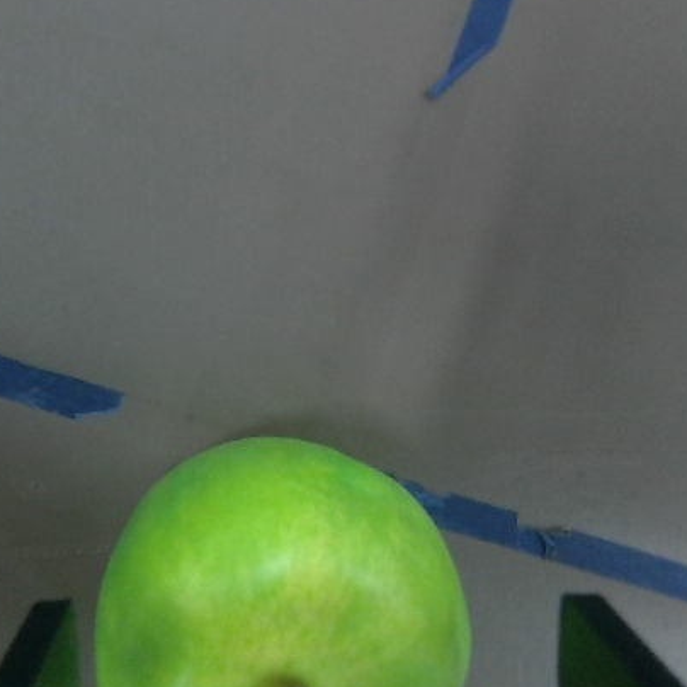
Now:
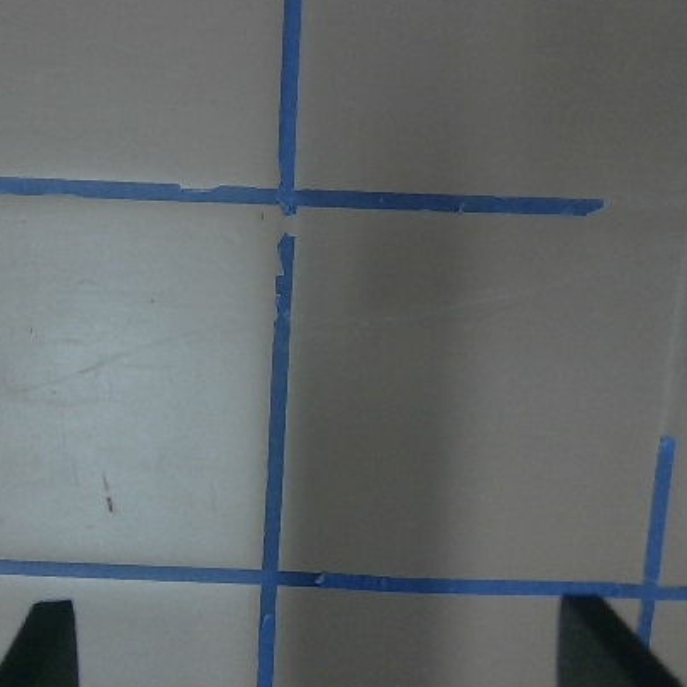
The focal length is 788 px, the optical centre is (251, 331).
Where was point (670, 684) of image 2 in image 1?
on the gripper
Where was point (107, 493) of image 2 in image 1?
out of view
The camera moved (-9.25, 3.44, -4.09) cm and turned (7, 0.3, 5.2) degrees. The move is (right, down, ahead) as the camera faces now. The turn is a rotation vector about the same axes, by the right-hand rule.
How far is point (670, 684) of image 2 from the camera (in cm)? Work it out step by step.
Match in image 1: it moves with the camera, so can't triangulate
Depth by eye ≈ 11.3 cm
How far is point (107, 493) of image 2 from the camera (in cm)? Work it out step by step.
Match in image 1: out of view, so can't triangulate
Depth by eye ≈ 49.3 cm
